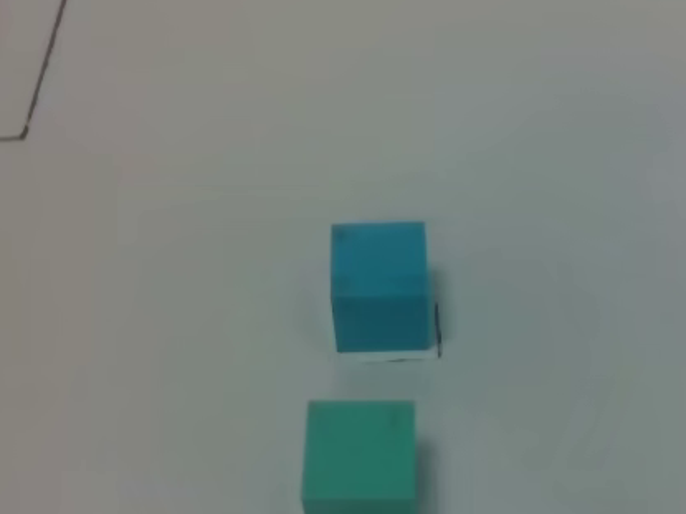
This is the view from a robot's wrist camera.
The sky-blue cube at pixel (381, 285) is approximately 1.6 in in width.
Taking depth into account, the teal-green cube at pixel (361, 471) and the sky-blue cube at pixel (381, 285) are 3.4 in apart.
